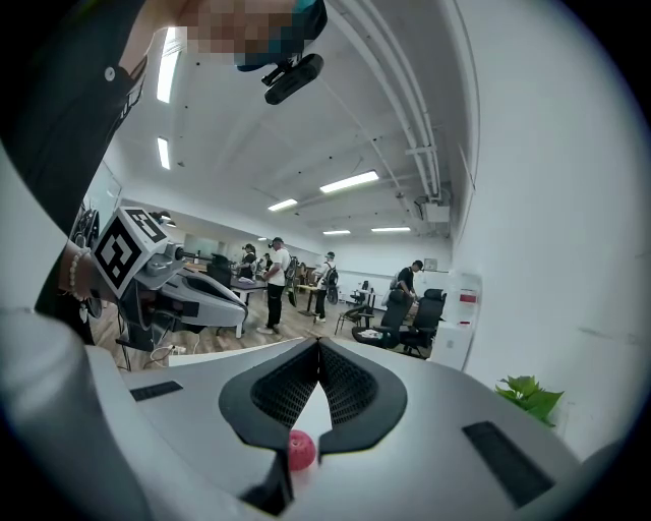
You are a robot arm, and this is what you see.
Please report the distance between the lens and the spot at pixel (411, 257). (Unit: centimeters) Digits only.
461.1
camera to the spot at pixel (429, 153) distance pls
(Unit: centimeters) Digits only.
145.6
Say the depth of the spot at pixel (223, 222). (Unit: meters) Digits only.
4.183
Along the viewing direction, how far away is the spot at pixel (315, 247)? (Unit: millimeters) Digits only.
5230
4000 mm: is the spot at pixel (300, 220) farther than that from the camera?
Yep
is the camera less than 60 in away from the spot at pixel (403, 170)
Nope
